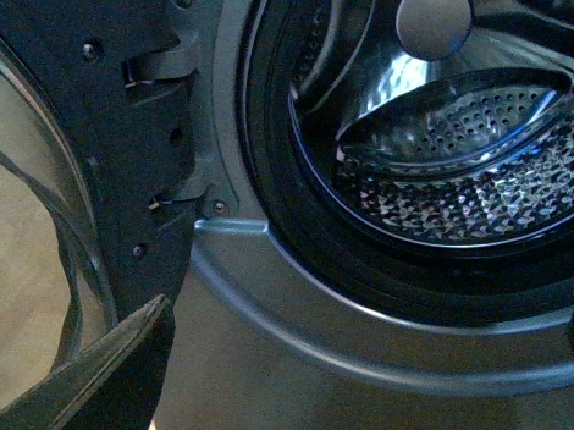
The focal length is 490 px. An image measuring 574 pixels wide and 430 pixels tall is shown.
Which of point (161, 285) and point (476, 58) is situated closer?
point (161, 285)

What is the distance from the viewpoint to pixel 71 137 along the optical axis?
0.24 metres

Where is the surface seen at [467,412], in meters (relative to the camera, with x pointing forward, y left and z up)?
(0.472, -0.181, -0.198)

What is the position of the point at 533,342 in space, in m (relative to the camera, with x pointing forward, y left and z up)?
(0.424, -0.223, -0.116)

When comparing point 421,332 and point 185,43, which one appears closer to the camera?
point 185,43

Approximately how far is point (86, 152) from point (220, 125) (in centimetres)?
11.2

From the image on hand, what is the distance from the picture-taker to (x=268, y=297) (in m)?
0.42

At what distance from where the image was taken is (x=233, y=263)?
0.41 m

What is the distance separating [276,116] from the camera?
1.123ft

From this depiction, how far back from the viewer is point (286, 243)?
40.2 centimetres

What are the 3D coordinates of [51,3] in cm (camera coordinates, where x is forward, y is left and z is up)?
(22.0, 10.2, 9.2)

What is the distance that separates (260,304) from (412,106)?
1.535 ft

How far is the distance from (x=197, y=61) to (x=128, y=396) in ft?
0.89

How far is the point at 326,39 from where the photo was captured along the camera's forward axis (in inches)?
28.28

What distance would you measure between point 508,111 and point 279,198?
1.661 ft

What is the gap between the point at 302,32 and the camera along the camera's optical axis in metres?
0.31

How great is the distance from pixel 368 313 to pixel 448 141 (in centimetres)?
41.4

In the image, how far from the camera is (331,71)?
29.38 inches

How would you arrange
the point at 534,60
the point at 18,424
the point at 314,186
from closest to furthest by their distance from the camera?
the point at 18,424 < the point at 314,186 < the point at 534,60

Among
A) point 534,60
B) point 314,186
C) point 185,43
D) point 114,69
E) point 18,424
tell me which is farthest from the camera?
point 534,60

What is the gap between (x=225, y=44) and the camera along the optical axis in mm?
315

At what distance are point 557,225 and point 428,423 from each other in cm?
23.7

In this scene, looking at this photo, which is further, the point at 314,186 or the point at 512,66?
the point at 512,66
